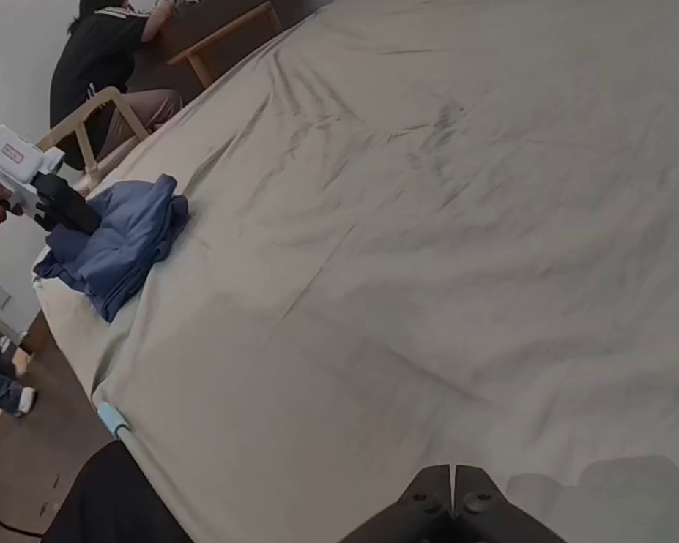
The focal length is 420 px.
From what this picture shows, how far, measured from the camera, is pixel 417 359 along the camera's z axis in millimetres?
228

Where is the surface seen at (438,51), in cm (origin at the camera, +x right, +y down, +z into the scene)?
(12.6, -32.3, 54.2)

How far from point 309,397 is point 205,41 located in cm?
142.6

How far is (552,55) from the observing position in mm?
405

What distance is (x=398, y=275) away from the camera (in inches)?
10.92

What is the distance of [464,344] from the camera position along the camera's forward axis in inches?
8.65

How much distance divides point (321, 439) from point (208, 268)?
0.232 metres

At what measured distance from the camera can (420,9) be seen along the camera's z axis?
0.782m

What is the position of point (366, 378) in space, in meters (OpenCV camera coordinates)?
(0.014, 0.062, 0.237)

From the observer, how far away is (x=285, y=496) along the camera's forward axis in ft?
0.695

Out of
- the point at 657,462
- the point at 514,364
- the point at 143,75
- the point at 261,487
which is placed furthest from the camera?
the point at 143,75

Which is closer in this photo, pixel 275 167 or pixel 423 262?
pixel 423 262

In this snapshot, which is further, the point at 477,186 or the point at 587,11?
the point at 587,11

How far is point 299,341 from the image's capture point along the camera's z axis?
281 mm

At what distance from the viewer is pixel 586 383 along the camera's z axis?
171 millimetres

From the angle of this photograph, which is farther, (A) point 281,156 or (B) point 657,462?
(A) point 281,156

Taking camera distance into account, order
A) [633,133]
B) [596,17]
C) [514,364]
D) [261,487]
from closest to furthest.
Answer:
[514,364] < [261,487] < [633,133] < [596,17]

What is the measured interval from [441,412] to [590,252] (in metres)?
0.132

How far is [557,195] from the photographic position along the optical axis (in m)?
0.259

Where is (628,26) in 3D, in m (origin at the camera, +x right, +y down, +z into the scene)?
(0.356, -0.342, 0.395)

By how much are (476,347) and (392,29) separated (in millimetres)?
721

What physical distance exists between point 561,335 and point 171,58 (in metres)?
1.710

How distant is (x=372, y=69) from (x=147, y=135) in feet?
4.178
